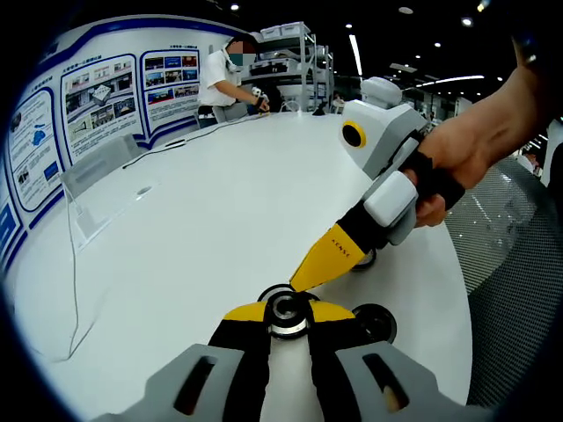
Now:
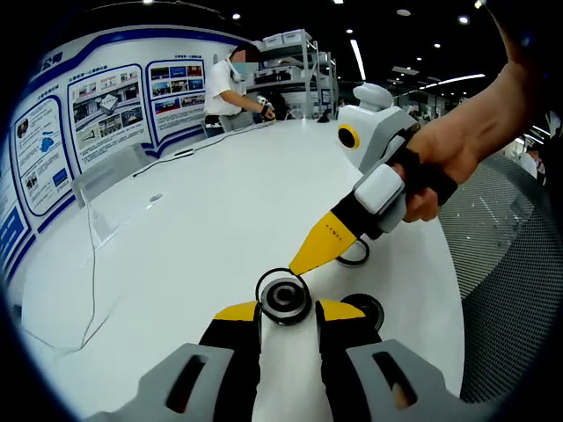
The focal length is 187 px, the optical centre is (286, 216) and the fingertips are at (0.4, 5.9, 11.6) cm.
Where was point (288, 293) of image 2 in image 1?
[289, 306]
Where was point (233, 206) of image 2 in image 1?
[225, 200]
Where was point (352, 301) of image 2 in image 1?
[360, 314]
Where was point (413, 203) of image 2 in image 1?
[422, 211]
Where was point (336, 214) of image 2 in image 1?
[343, 227]
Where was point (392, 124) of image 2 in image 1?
[404, 123]
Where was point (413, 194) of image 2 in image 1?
[423, 201]
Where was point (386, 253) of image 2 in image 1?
[391, 258]
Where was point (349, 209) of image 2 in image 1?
[357, 221]
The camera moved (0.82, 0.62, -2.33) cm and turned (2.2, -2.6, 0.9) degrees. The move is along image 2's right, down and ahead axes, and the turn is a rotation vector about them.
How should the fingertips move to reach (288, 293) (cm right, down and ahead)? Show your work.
Match in image 1: (289, 306)
Lens distortion: too large to triangulate
Depth by eye ≈ 15.0 cm
Right of the camera ≈ 0.2 cm
Down from the camera ≈ 6.6 cm
Offset = (right, down, depth) − fingertips = (0.2, 6.6, 15.0) − (0.4, 5.9, 11.6) = (-0.2, 0.7, 3.4) cm
Between the fingers? no
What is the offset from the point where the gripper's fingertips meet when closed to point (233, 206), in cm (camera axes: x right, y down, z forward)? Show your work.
Match in image 1: (225, 200)
Lens distortion: small
Without the rotation = (225, 200) rotated by (-2.2, 2.6, -0.9) degrees = (234, 208)
Parallax in y = 208 − 206 = 2 px, too small to triangulate
Depth by eye ≈ 31.9 cm
Right of the camera ≈ -9.3 cm
Down from the camera ≈ -1.8 cm
Offset = (right, down, depth) − fingertips = (-9.3, -1.8, 31.9) − (0.4, 5.9, 11.6) = (-9.7, -7.7, 20.3) cm
Between the fingers? no
